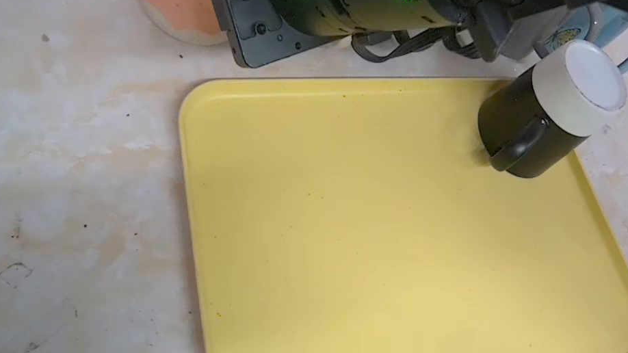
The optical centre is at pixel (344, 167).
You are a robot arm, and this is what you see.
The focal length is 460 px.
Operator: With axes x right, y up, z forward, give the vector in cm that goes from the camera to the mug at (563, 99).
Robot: (16.9, 4.1, 37.2)
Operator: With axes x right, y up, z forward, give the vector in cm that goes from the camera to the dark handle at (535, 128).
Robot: (15.1, 1.9, 38.3)
